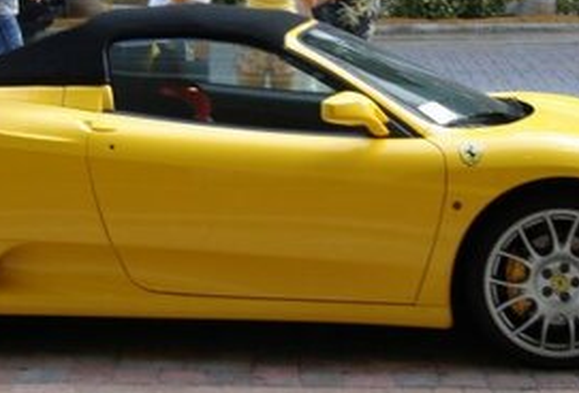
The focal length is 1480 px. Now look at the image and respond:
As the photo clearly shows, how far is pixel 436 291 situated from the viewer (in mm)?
5520

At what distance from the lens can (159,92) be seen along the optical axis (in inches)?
224

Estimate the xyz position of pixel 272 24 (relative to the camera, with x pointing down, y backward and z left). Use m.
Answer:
(-0.68, -5.81, 0.07)

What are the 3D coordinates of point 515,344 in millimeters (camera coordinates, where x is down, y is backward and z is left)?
(548, -5543, -838)

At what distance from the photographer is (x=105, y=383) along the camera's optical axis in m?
5.51

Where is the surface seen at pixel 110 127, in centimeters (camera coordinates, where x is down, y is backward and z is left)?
(-26, -558, 68)

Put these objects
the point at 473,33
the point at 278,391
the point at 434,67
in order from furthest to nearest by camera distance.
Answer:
the point at 473,33 → the point at 434,67 → the point at 278,391

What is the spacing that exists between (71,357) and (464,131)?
1768mm

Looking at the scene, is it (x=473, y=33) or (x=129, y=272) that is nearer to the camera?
(x=129, y=272)

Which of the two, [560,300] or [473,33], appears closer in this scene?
[560,300]

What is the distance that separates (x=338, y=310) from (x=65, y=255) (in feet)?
3.45

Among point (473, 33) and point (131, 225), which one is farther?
point (473, 33)

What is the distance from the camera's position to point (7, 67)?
19.1 ft

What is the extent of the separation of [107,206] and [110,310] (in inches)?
16.5

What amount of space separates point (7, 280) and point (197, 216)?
80cm

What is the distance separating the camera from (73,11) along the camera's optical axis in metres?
18.6

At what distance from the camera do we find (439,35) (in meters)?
17.9

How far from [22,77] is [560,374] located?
2355mm

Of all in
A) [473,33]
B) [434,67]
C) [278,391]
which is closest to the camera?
[278,391]

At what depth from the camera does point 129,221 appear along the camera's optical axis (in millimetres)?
5532

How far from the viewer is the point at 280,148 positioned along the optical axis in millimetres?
5519

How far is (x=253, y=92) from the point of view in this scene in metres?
5.67

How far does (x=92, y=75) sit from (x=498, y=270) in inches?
67.6
